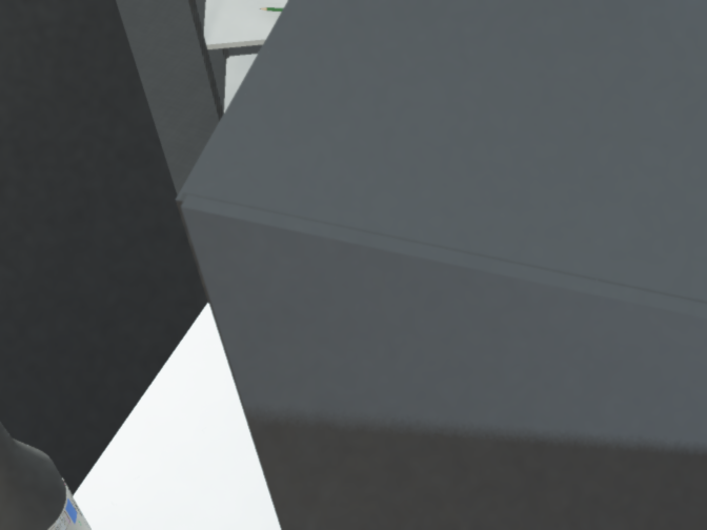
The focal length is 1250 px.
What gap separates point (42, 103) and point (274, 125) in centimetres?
88.7

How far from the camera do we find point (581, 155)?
0.432 metres

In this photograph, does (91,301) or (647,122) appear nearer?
(647,122)

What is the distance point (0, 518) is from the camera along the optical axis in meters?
0.820

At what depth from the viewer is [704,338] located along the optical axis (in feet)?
1.288

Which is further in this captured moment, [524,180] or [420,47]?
[420,47]

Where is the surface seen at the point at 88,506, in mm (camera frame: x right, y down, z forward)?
(-207, 189, 983)

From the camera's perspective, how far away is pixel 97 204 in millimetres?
1433

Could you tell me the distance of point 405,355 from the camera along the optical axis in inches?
18.15

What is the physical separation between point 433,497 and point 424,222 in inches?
6.69

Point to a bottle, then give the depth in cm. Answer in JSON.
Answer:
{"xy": [7, 472], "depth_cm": 80.4}

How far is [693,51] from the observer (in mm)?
458

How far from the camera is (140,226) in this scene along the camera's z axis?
1.533 meters

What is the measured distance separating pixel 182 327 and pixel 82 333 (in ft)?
0.788

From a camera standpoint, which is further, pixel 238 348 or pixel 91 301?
pixel 91 301

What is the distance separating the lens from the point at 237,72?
8.230 feet

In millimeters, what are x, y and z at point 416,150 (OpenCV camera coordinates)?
(22, -40, 441)

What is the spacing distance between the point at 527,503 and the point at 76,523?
454mm
